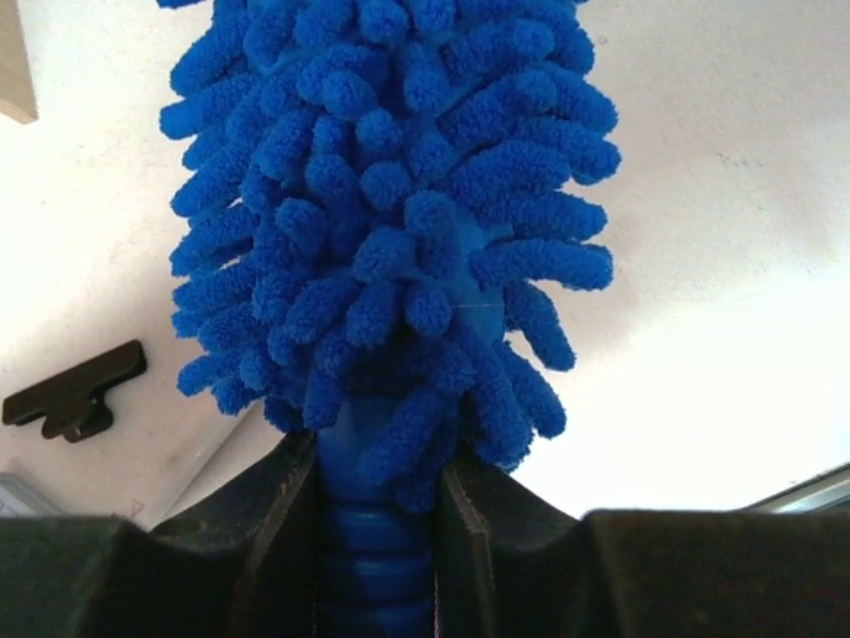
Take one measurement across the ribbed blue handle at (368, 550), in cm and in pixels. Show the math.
Physical size ≈ 2.2 cm
Opposite edges: (318, 550), (432, 550)
Size in pixels = 432 − 318 = 114 px
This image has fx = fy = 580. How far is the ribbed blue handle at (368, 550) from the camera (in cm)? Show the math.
Distance = focal length × physical size ÷ size in pixels = 580 × 2.2 ÷ 114 = 11.2 cm
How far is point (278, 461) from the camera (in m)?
0.108
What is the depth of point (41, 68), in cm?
37.8
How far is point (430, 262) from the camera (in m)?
0.100
